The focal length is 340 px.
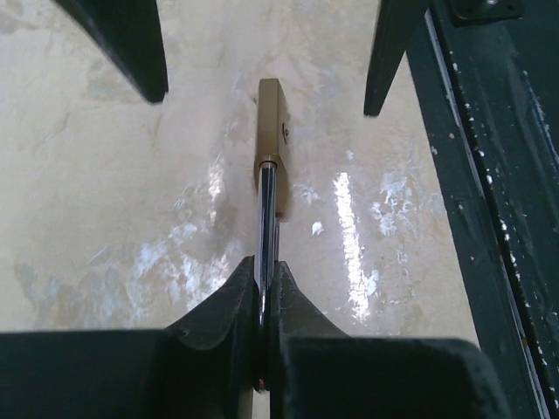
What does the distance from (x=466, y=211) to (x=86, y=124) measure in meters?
0.33

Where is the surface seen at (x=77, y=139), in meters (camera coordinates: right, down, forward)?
(-0.175, -0.062, 0.284)

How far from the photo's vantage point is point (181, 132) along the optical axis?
0.950 ft

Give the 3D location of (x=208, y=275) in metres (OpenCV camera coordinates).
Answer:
(-0.058, 0.047, 0.255)

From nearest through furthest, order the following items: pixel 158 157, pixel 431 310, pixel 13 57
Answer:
pixel 431 310 → pixel 158 157 → pixel 13 57

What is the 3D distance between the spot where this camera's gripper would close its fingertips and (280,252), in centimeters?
11.4

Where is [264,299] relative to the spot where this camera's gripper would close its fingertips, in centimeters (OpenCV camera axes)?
(0.1, 0.4, -3.6)

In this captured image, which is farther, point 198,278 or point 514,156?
point 514,156

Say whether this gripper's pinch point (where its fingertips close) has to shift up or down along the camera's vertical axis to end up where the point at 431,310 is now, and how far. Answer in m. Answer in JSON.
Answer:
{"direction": "down", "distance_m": 0.049}

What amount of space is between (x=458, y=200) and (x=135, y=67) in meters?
0.26

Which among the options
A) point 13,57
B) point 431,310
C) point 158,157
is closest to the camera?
point 431,310

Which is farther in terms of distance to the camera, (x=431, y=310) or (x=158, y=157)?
(x=158, y=157)

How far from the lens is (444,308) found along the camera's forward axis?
253mm

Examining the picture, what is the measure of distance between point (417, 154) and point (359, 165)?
53 millimetres

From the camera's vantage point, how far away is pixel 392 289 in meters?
0.26

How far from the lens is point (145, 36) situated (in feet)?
0.43

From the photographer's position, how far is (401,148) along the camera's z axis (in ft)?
0.96

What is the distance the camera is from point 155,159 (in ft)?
0.92

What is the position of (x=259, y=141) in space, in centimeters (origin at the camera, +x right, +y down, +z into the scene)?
(-1.0, -2.8, 13.6)

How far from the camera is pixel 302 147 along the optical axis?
289 mm

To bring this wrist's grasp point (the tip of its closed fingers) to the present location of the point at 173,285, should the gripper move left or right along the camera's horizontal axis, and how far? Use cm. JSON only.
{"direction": "left", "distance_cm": 7.5}

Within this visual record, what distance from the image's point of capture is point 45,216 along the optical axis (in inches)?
10.41

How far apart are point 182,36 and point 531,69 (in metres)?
0.33

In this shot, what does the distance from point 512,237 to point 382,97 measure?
0.22 metres

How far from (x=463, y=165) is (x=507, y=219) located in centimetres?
5.6

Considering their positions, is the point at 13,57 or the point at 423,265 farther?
the point at 13,57

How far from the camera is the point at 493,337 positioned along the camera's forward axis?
0.25 metres
